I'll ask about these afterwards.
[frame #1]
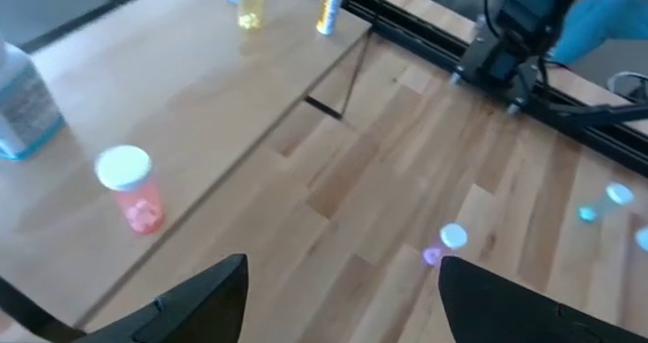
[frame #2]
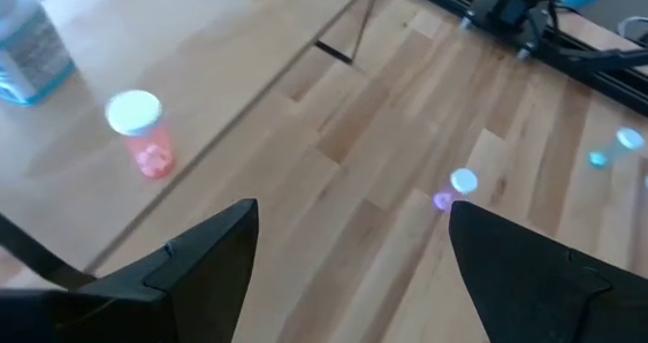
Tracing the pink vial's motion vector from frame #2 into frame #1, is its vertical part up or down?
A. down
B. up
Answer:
A.
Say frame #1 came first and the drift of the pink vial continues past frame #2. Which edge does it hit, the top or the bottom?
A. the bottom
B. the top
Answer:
B.
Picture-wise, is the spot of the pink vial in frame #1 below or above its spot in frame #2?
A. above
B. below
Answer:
B.
